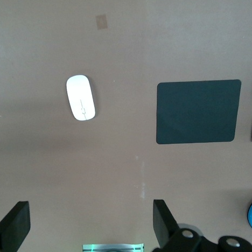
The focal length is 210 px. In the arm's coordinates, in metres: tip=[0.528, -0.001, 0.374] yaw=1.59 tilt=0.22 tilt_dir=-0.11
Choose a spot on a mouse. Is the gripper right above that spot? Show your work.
Mouse: pixel (81, 97)
Going straight down, the gripper lands at: (105, 104)
Offset right in the image ~ -0.061 m
Offset up in the image ~ 0.020 m
Image right, in the arm's axes = (cos(yaw), sin(yaw)) = (cos(1.59), sin(1.59)) = (-0.019, 1.000)
Image up, in the arm's axes = (-sin(yaw), cos(yaw)) = (-1.000, -0.019)
Move = offset right * image right + offset up * image up = -0.061 * (-0.019, 1.000) + 0.020 * (-1.000, -0.019) = (-0.019, -0.061) m
Target = tip + move = (0.528, -0.001) + (-0.019, -0.061) = (0.509, -0.062) m
Length of the move = sqrt((-0.019)**2 + (-0.061)**2) = 0.064 m
Lined up (within 0.02 m)? 0.064 >= 0.02, so no
